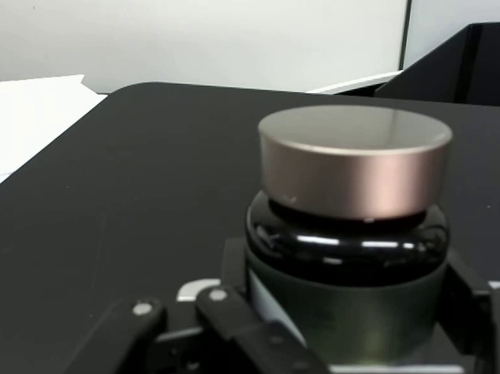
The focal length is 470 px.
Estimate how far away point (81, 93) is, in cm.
71.1
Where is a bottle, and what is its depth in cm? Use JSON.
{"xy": [345, 224], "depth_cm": 12.8}
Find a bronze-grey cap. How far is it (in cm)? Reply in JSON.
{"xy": [354, 157], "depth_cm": 11.8}
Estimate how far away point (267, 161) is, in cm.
13.5
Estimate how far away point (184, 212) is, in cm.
43.9
